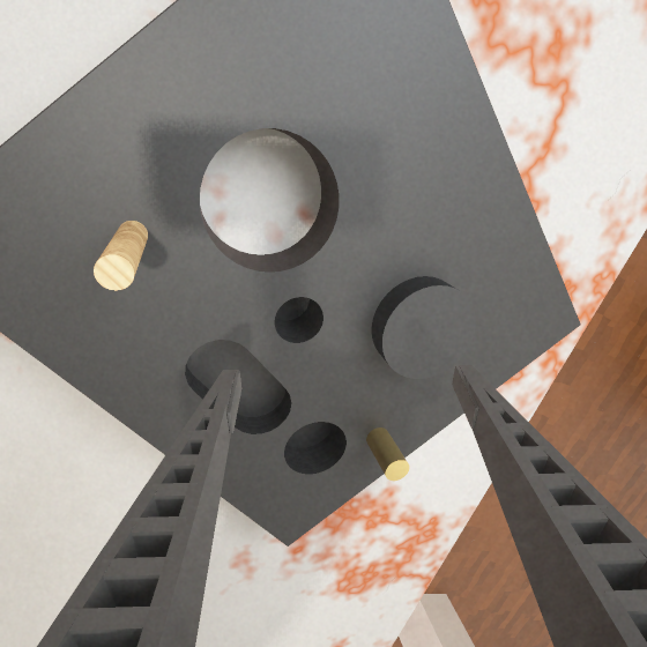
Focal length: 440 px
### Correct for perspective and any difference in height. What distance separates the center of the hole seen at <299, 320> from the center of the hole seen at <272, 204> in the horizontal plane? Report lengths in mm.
51

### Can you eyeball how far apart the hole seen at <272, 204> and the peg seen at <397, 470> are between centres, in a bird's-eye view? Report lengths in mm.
131

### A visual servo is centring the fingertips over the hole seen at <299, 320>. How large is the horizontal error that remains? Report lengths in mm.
11

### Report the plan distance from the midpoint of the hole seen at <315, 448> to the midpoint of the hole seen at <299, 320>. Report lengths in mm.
72

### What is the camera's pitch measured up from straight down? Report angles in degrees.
29

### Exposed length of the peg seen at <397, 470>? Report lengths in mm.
25

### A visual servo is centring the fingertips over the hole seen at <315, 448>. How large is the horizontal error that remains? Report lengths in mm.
83

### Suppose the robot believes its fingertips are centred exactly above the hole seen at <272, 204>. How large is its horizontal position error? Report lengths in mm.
39

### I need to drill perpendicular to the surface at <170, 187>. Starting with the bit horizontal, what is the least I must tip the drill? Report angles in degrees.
90

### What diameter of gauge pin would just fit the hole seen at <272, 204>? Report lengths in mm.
54

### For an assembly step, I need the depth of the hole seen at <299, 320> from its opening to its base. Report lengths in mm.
26

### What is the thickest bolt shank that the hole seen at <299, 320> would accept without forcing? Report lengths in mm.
22

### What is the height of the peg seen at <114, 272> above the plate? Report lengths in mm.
47

